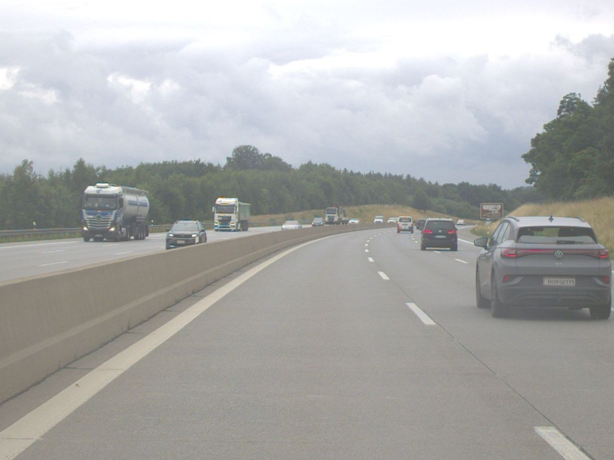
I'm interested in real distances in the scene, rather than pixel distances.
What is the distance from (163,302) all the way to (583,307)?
624 centimetres

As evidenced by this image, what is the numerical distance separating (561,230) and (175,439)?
1293 centimetres

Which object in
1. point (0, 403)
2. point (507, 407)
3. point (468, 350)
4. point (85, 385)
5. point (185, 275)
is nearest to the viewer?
point (0, 403)

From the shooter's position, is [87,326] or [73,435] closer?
[73,435]

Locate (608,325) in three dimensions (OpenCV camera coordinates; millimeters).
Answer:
(4483, 1408, 23726)

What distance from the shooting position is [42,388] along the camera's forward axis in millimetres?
13940

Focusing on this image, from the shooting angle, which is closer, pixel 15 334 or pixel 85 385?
pixel 15 334

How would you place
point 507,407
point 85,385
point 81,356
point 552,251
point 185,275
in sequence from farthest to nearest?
point 185,275
point 552,251
point 81,356
point 85,385
point 507,407

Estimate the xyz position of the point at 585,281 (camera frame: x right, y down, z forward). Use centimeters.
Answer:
(393, 72, 2251)

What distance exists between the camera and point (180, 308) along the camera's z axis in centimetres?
2604

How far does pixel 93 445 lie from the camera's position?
10.7 metres

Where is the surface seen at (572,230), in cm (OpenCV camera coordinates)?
(383, 1, 2299)

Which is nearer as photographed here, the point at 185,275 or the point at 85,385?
the point at 85,385

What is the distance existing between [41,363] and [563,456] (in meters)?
5.45

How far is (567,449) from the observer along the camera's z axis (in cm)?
1071

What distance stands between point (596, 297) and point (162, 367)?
851 centimetres

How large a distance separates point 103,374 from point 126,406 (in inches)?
96.7

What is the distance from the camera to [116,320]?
1904 cm

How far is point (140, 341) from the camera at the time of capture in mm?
19175

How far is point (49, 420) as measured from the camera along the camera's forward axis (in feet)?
39.2

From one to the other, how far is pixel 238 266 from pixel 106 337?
2351cm

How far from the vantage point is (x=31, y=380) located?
13.6 metres

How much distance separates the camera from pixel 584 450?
1073 centimetres
